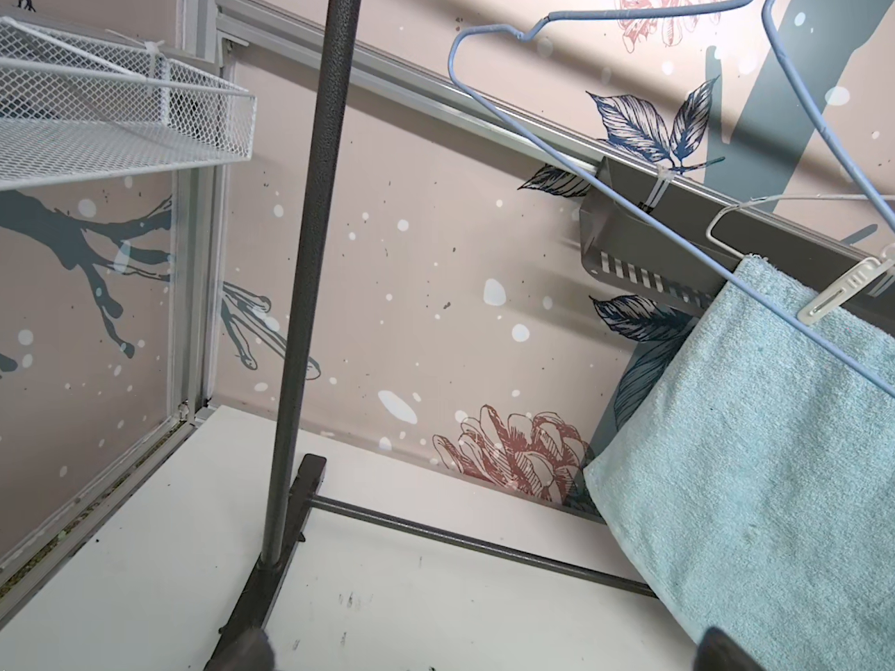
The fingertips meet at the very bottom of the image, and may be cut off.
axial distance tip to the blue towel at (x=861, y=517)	23 cm
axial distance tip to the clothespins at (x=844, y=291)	27 cm
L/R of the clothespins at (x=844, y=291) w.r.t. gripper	right
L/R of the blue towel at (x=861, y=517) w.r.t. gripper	right
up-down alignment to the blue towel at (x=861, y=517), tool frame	down by 17 cm
